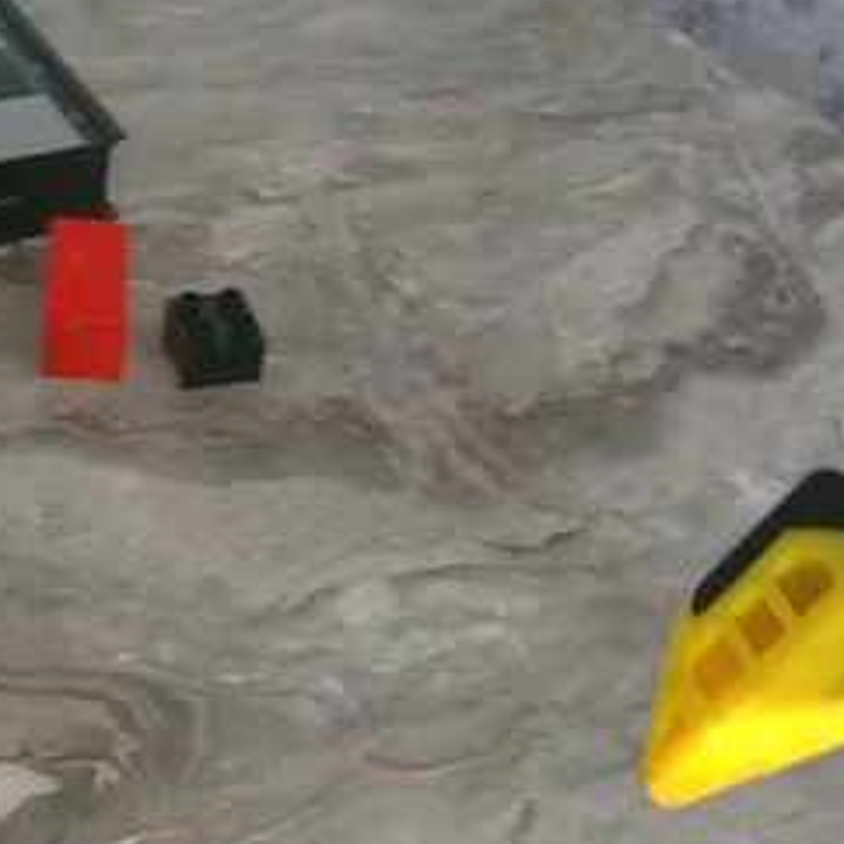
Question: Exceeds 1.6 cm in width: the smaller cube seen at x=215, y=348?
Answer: yes

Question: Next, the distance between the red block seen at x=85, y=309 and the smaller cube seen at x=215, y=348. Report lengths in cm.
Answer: ~5.0 cm

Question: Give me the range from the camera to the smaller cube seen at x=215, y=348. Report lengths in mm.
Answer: ~508 mm

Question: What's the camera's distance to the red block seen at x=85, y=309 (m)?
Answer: ~0.492 m

